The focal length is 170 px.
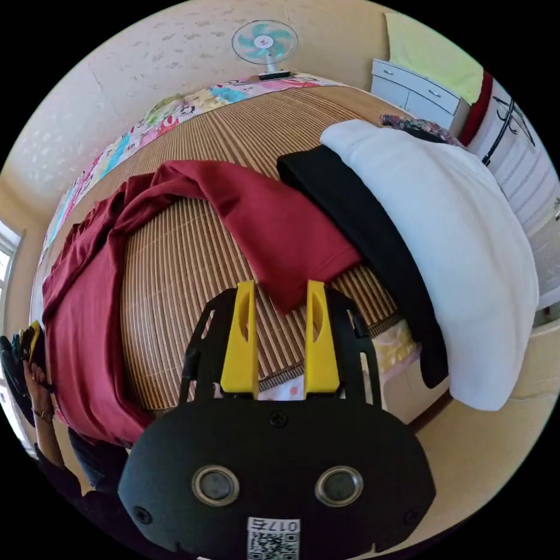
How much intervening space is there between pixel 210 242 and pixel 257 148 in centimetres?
23.3

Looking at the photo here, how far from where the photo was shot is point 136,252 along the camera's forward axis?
22.1 cm

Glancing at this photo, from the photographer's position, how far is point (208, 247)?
20.6cm

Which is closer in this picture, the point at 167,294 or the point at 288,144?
the point at 167,294

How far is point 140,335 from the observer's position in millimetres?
174

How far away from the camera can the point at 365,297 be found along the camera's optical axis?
0.16 meters

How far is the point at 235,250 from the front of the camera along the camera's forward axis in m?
0.20

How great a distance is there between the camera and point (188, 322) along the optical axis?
174mm

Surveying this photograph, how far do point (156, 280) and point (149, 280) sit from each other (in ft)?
0.05

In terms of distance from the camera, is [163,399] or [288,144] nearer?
[163,399]

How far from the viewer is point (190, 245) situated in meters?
0.21

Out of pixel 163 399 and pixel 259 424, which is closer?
pixel 259 424

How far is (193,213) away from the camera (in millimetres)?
231

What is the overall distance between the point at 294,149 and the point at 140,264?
34.0 centimetres

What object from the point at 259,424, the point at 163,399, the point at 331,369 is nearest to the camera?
the point at 259,424

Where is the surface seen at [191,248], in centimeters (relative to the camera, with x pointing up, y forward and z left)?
(4.4, 20.9, 12.0)

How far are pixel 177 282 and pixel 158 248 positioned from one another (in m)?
0.08

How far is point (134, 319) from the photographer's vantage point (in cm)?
18.3

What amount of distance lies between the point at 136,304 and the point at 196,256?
119mm

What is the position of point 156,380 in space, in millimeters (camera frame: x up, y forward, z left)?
(-122, 152, 153)

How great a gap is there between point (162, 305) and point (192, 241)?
95 mm

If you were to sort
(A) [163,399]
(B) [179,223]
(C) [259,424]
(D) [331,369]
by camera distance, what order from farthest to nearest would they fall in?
1. (B) [179,223]
2. (A) [163,399]
3. (D) [331,369]
4. (C) [259,424]

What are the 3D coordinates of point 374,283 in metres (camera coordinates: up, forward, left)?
(-0.003, 0.167, -0.103)
